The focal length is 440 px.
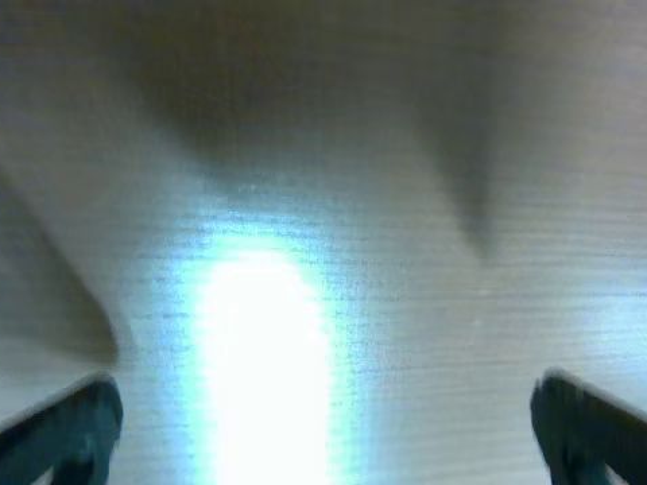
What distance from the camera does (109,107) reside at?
79mm

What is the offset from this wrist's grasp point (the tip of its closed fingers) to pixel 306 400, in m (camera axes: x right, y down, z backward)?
(-0.005, 0.011, -0.029)

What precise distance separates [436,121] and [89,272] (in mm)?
80

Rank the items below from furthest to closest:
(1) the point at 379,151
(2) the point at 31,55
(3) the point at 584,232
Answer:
(3) the point at 584,232, (1) the point at 379,151, (2) the point at 31,55

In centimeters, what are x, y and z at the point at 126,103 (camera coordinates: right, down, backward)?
(-3.6, -2.5, -7.9)

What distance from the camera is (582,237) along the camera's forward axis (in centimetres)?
12.2

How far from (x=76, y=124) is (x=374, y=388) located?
0.333 feet

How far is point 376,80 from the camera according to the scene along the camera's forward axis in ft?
0.288

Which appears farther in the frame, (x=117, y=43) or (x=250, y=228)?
(x=250, y=228)

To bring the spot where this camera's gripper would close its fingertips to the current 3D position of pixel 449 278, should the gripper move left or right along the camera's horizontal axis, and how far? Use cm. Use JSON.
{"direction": "right", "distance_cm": 3.4}

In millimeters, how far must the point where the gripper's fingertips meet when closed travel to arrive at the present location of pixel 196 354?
34

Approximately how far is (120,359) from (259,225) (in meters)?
0.047

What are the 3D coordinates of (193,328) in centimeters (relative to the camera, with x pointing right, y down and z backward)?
(-3.1, 2.0, -10.4)

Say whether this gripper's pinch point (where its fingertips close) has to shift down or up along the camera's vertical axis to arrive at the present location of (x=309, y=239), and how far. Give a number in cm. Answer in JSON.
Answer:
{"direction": "up", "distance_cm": 3.5}

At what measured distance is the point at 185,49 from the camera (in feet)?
0.253

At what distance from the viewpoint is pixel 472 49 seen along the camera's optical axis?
8.9cm

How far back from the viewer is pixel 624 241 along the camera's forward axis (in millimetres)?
127

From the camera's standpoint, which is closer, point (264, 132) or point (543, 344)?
point (264, 132)

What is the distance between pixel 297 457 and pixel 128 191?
0.314ft

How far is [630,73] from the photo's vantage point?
0.332ft

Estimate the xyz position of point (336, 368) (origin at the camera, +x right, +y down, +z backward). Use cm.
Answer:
(0.4, 3.5, -12.2)

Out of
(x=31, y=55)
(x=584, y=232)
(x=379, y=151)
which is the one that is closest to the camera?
(x=31, y=55)

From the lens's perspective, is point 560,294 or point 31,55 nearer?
point 31,55

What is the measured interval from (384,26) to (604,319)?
0.120 meters

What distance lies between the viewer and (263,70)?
82mm

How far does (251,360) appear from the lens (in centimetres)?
11.3

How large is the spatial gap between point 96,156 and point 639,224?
0.142m
